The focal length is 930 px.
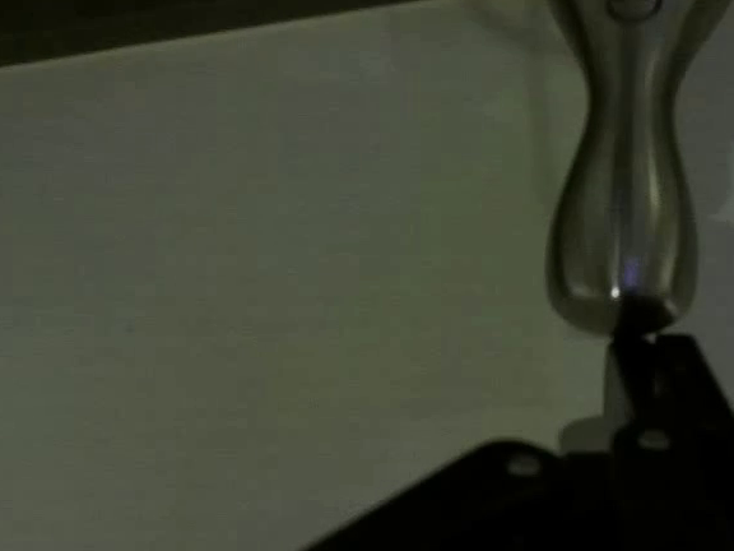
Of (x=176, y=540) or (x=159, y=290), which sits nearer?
(x=176, y=540)

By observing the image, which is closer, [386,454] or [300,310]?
[386,454]

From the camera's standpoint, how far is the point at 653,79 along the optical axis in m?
0.181

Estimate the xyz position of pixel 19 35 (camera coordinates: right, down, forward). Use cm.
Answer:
(-13.0, -9.1, 37.9)

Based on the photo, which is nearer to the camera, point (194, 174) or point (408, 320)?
point (408, 320)

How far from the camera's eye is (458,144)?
32.1cm

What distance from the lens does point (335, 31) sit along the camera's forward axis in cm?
34.5

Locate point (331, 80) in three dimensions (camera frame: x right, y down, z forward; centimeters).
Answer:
(-1.2, -6.9, 34.1)

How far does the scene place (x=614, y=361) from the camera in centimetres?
15.5

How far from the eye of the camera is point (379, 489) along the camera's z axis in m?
0.304

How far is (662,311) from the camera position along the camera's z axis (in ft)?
0.549

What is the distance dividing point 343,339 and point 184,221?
77mm

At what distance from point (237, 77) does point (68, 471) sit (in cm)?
15.3

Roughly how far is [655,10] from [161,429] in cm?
22.5

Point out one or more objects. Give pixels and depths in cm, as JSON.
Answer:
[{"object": "handle", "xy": [630, 143], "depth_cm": 17.7}]

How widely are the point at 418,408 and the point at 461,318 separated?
0.033m

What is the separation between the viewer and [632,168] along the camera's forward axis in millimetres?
175

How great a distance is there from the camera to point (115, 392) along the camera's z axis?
0.344 m
